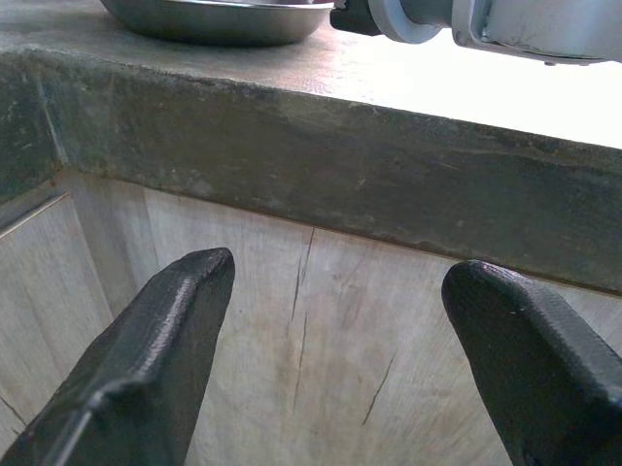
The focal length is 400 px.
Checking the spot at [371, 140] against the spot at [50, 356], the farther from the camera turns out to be the spot at [50, 356].
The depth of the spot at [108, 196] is 11.0 inches.
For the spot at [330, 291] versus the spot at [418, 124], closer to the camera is the spot at [418, 124].
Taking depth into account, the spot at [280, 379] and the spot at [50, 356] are 7.9 inches apart.
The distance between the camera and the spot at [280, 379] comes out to 15.6 inches.
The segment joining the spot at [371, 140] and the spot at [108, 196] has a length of 7.6 inches.
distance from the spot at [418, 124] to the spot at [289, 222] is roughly 4.4 inches
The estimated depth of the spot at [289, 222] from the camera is 10.4 inches.
